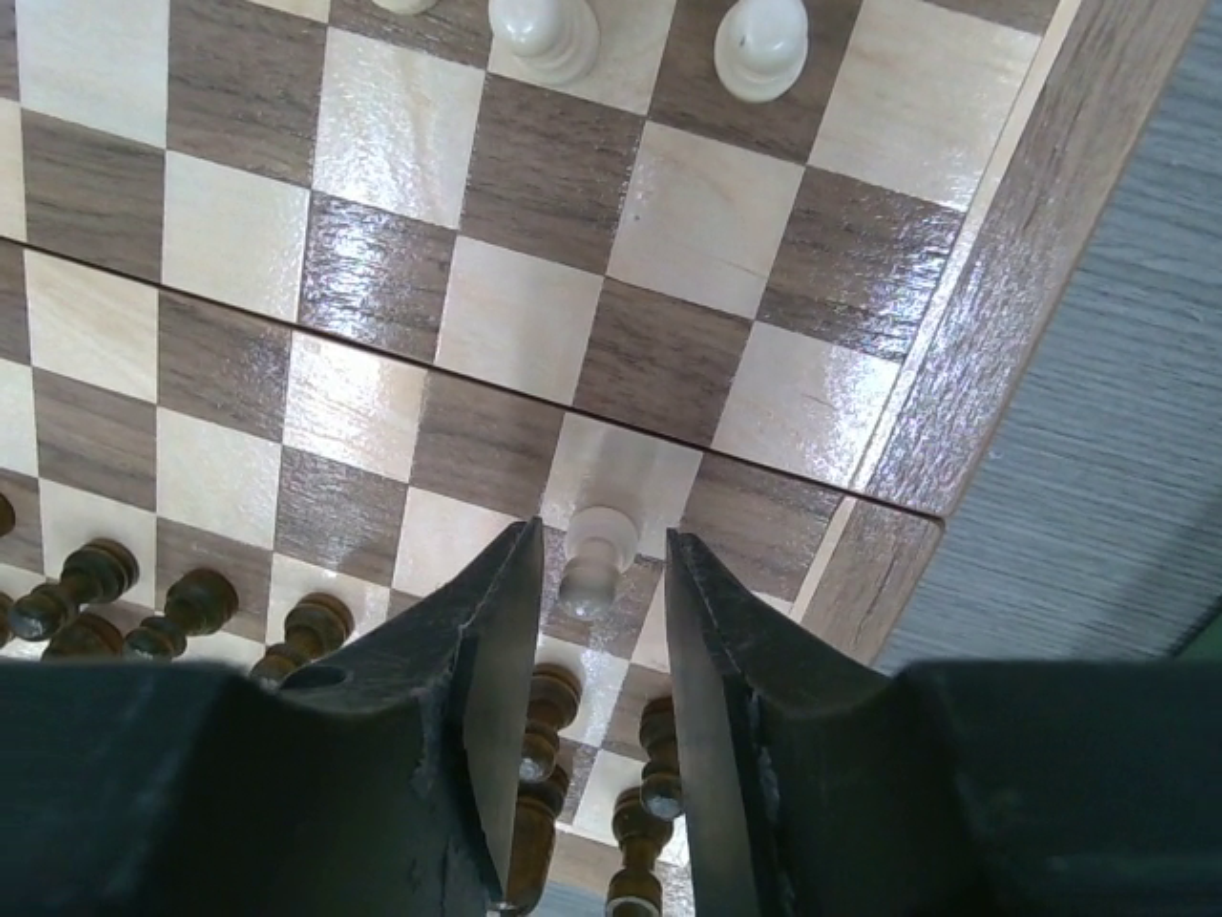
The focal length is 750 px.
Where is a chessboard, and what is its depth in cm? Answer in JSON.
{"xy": [652, 253], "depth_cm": 14.4}
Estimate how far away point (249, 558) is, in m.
0.18
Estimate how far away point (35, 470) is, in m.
0.18
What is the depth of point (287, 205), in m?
0.15
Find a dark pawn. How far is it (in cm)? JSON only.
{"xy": [100, 572], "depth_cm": 18.1}
